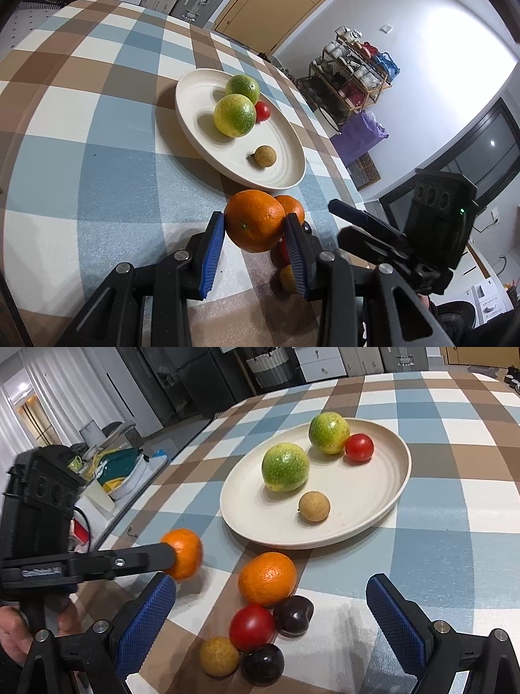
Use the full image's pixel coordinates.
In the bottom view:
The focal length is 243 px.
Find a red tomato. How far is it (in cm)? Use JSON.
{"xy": [359, 448], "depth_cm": 23.3}
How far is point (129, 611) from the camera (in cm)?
7.5
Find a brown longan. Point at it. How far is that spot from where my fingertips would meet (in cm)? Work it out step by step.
Where the fingertips would meet: at (273, 576), depth ≈ 12.9 cm
Brown longan: at (314, 506), depth ≈ 20.0 cm
Forward = object depth - fingertip depth = 20.0 - 12.9 = 7.1 cm
Right of the fingertips ≈ 3.5 cm
Down from the fingertips ≈ -3.9 cm
Total distance = √(forward² + right² + down²) = √(7.1² + 3.5² + (-3.9)²) = 8.8 cm
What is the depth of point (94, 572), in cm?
13.3
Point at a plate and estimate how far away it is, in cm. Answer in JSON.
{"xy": [397, 458], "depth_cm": 21.5}
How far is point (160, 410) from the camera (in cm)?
286.2
